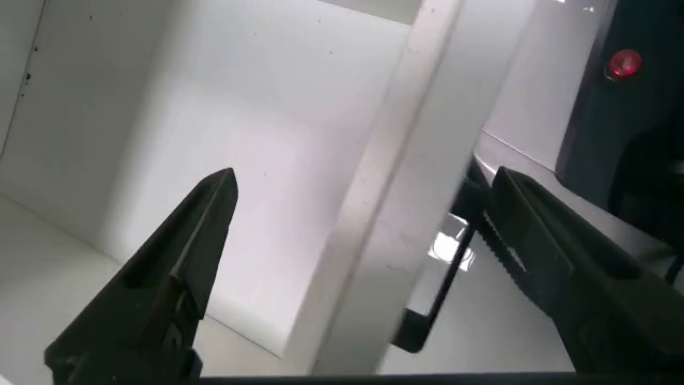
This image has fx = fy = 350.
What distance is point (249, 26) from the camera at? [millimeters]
Roughly 296 mm.
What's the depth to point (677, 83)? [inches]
Roughly 13.4 in from the viewpoint.
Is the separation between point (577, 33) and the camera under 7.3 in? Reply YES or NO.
NO
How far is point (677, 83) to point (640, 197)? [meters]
I'd say 0.115 m.
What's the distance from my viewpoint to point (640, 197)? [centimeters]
About 35.2 cm.
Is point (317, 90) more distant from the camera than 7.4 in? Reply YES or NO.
YES
